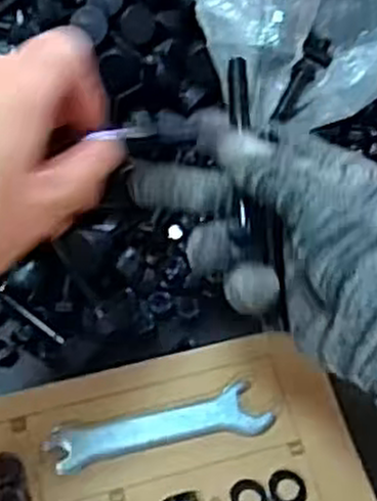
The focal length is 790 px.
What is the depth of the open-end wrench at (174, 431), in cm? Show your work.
Edges: (55, 461), (274, 415)
Real span parallel to the image plane: about 11.4 cm
Apparent span = sqrt((274 - 55)^2 + (461 - 415)^2) = 224 px
Distance = focal length * real span / apparent span = 790 * 11.4 / 224 = 40.2 cm
